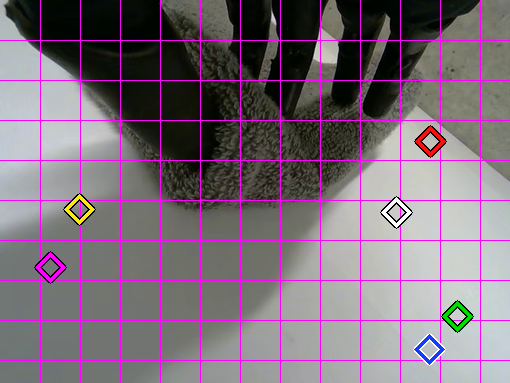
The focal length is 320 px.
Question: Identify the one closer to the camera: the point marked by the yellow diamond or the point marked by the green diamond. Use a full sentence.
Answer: Weighing the point marked by the yellow diamond against the point marked by the green diamond for camera distance, the nearer is the point marked by the yellow diamond.

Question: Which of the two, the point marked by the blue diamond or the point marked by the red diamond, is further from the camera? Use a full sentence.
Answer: Between the point marked by the blue diamond and the point marked by the red diamond, the one lying at greater depth is the point marked by the red diamond.

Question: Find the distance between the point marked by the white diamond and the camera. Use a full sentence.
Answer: Seen from the camera, the point marked by the white diamond lies at a depth of 32.7 cm.

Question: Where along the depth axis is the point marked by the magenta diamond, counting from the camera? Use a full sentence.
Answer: The photo places the point marked by the magenta diamond at a depth of 17.6 cm.

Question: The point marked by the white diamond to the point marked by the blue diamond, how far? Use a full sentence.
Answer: The distance separating the point marked by the white diamond and the point marked by the blue diamond is roughly 13.1 cm.

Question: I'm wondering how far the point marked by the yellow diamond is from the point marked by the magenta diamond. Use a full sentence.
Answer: The Euclidean distance from the point marked by the magenta diamond to the point marked by the yellow diamond measures 3.9 cm.

